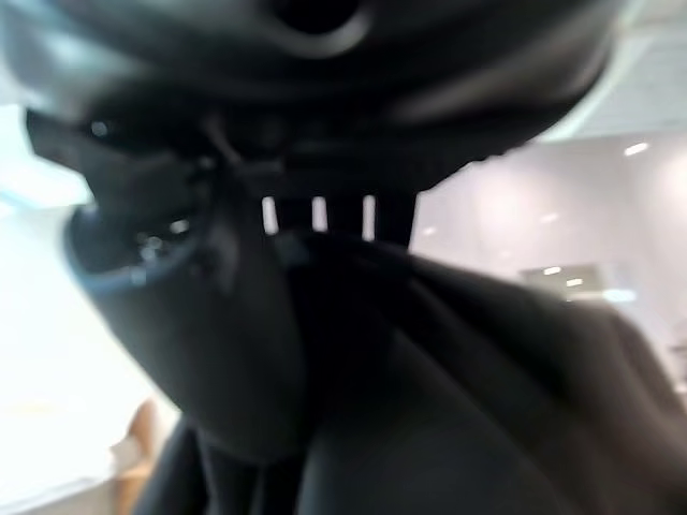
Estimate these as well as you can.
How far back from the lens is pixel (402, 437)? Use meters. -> 0.062 m
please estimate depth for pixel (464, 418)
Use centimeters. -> 6.4 cm
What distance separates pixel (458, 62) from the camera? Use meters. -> 0.058 m
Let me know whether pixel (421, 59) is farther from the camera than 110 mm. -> No
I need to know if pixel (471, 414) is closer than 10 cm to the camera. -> Yes
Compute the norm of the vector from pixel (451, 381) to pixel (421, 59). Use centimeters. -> 6.3 cm
